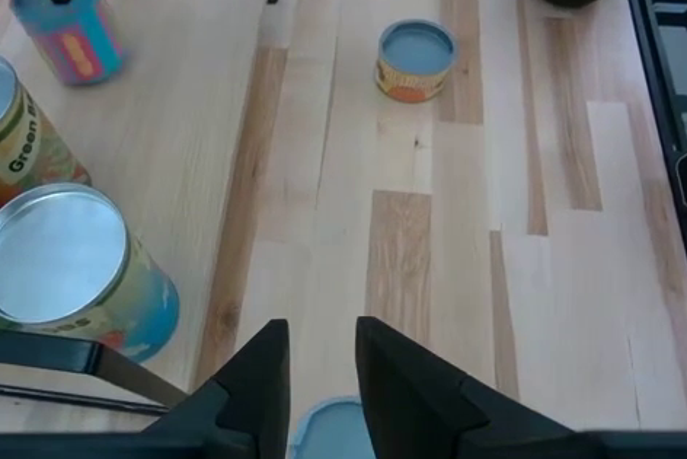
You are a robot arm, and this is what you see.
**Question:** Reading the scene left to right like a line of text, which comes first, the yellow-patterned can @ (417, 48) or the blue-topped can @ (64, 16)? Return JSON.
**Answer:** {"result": "the blue-topped can"}

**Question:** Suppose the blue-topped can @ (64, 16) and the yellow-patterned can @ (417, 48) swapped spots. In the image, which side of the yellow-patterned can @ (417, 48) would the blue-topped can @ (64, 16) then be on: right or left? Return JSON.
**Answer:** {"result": "right"}

